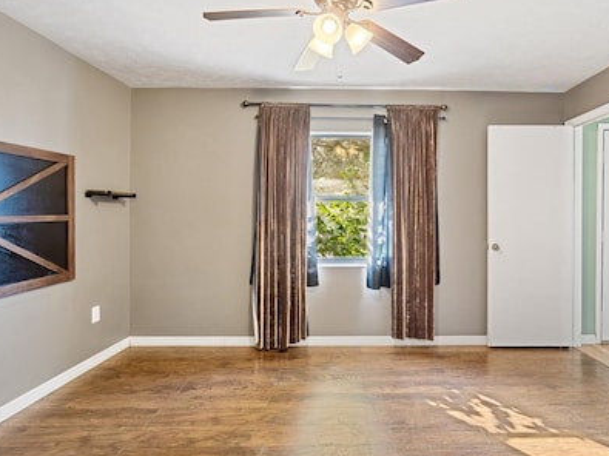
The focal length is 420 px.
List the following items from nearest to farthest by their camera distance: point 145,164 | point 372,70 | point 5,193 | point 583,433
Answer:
1. point 583,433
2. point 5,193
3. point 372,70
4. point 145,164

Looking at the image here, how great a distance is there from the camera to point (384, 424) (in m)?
2.52

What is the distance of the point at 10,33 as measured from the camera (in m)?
2.87

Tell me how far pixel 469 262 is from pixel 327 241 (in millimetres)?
1394

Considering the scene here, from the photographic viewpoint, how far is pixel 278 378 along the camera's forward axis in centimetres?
335

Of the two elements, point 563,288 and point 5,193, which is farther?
point 563,288

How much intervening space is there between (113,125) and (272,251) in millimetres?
1777

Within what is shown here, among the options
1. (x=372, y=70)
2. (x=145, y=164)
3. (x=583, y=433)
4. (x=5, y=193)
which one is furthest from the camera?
(x=145, y=164)

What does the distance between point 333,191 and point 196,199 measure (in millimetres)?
1308

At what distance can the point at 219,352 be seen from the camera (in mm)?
4052

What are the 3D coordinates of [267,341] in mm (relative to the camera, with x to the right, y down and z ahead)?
(-308, 1040, 4003)

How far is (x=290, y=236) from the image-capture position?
13.0ft

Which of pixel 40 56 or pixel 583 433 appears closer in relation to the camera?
pixel 583 433

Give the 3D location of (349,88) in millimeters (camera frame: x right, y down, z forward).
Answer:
(445, -1317, 3957)

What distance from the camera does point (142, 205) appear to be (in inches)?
168

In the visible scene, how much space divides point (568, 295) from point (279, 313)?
8.87 feet

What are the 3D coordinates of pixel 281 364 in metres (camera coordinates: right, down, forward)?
(-0.17, 1.15, 3.65)

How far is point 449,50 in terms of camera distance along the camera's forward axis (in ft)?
9.63

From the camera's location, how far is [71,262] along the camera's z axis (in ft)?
11.3

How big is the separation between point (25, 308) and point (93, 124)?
153 centimetres

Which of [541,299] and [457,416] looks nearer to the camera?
[457,416]

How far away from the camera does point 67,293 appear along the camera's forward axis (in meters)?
3.44

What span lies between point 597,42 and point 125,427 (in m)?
3.91
